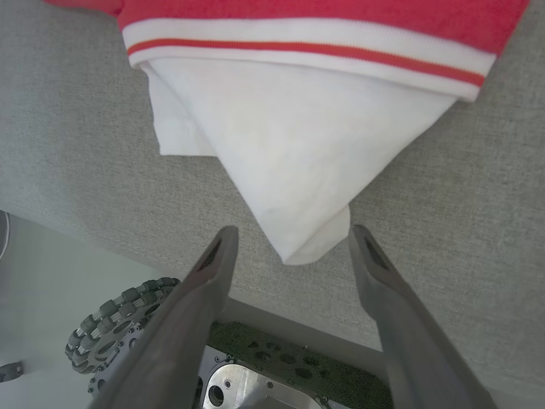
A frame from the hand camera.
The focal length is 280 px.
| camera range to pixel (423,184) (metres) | 0.100 |
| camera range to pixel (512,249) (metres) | 0.092 |
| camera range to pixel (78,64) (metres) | 0.176 |
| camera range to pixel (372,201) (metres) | 0.110 |
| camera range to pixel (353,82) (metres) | 0.096 |
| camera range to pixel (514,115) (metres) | 0.083 |
